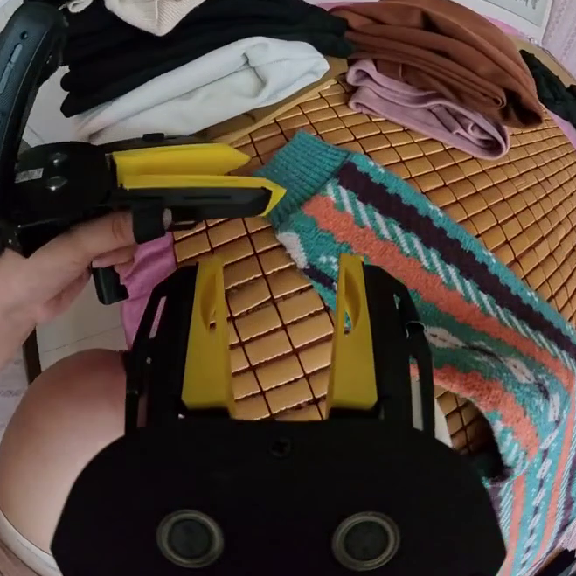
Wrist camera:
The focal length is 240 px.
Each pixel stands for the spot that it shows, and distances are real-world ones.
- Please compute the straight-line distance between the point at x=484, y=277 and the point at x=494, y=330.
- 0.057 m
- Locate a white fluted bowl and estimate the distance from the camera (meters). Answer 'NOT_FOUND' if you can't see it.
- NOT_FOUND
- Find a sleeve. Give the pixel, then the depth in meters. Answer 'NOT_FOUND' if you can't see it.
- x=472, y=315, 0.208 m
